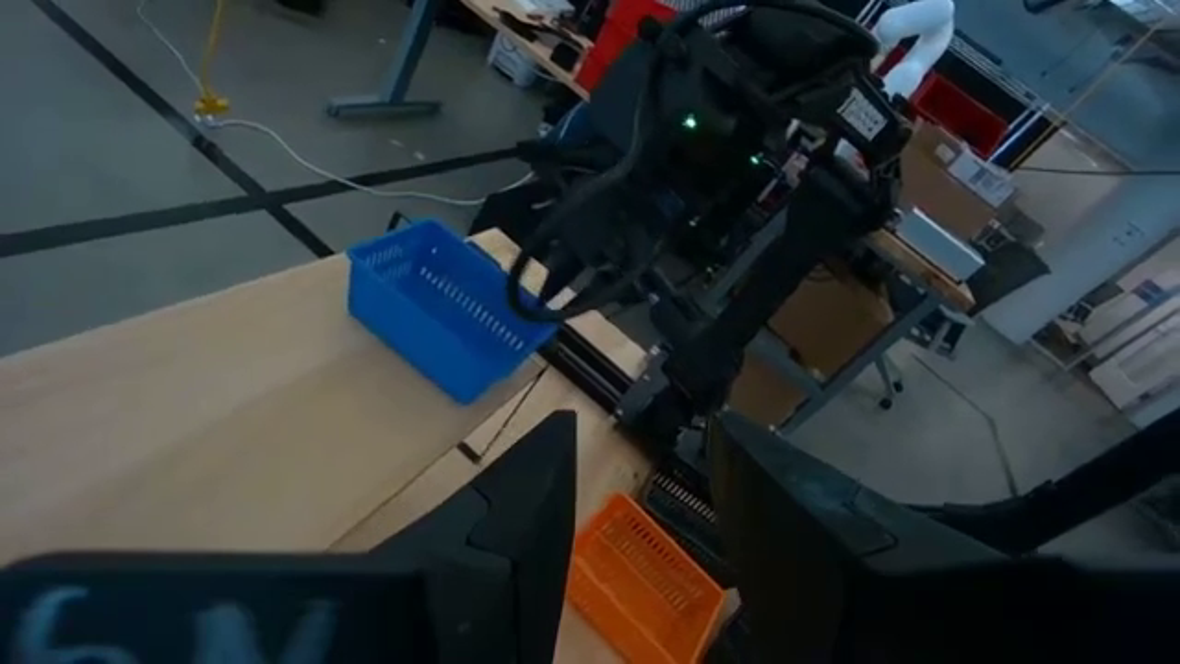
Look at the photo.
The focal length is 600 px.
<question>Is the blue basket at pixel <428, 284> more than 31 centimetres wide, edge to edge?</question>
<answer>no</answer>
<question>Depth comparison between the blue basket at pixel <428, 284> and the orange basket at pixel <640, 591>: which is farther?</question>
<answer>the orange basket</answer>
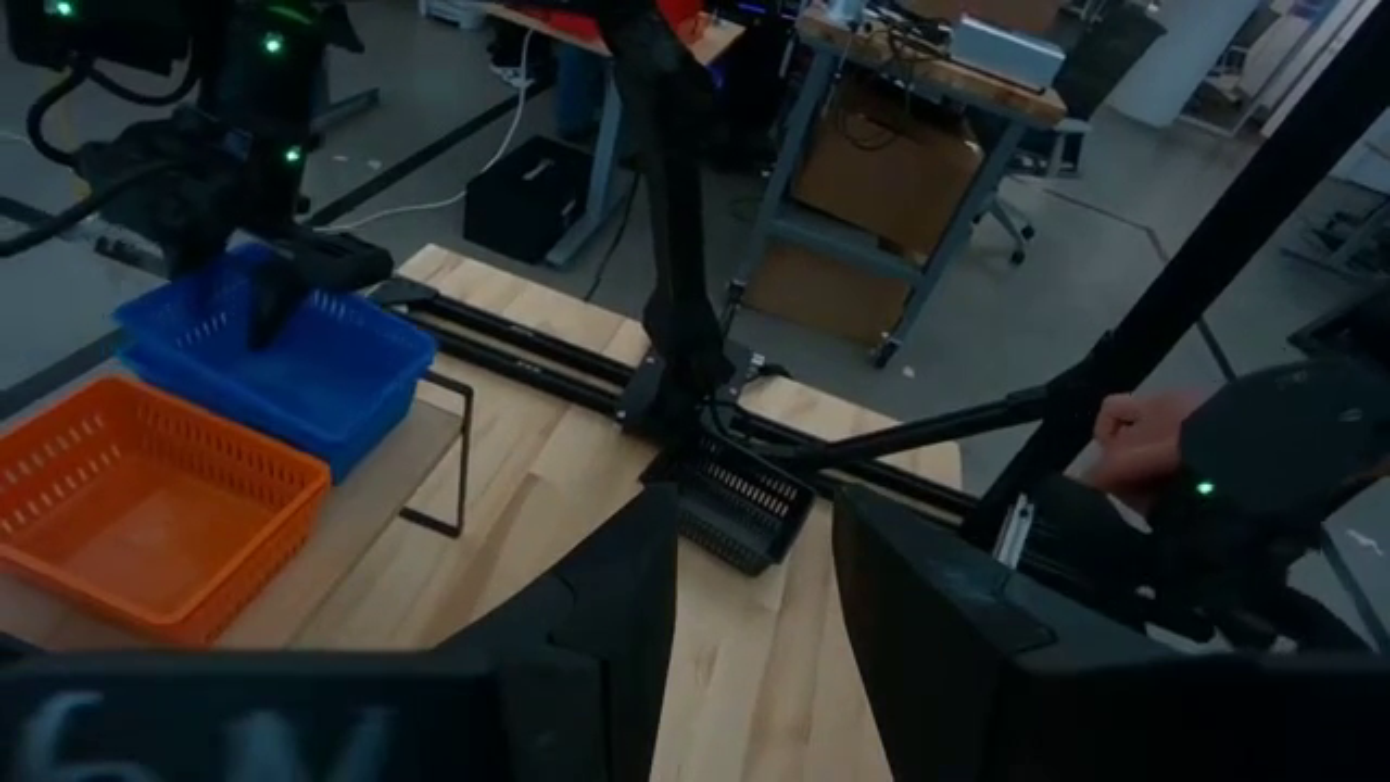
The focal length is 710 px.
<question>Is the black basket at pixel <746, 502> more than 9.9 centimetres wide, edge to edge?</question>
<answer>yes</answer>
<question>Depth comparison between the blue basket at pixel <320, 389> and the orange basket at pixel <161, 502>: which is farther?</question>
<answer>the blue basket</answer>
